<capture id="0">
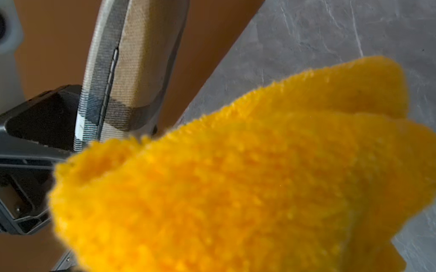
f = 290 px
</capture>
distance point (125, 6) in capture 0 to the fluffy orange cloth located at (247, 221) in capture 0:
140 mm
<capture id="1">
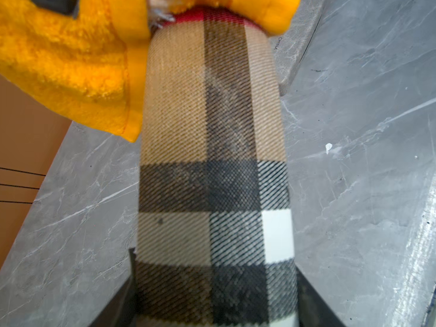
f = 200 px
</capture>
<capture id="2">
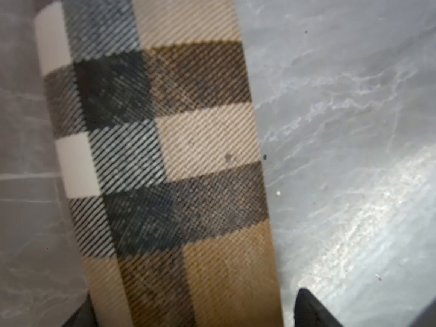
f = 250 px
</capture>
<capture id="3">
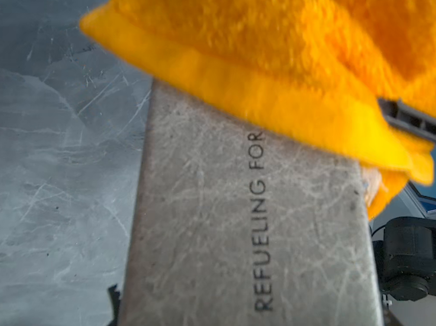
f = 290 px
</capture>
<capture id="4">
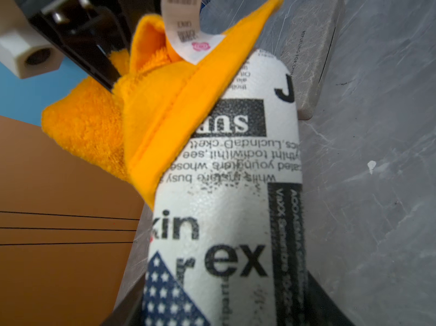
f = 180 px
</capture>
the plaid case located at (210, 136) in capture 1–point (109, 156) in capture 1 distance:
422 mm
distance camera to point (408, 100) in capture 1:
229 mm
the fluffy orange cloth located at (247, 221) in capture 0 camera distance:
51 mm
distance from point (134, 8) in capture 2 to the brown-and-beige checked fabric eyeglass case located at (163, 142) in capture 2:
32 mm
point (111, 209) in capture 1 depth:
386 mm
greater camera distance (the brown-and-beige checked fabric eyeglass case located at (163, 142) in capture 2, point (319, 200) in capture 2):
point (319, 200) in capture 2
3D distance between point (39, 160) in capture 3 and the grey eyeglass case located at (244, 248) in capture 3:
252 mm
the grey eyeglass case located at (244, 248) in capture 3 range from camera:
76 mm
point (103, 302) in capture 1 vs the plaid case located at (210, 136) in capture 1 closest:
the plaid case located at (210, 136) in capture 1
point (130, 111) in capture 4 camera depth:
85 mm
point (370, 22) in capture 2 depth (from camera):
99 mm
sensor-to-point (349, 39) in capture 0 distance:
531 mm
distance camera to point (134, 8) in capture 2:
61 mm
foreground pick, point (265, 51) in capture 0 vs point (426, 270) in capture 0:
point (426, 270) in capture 0
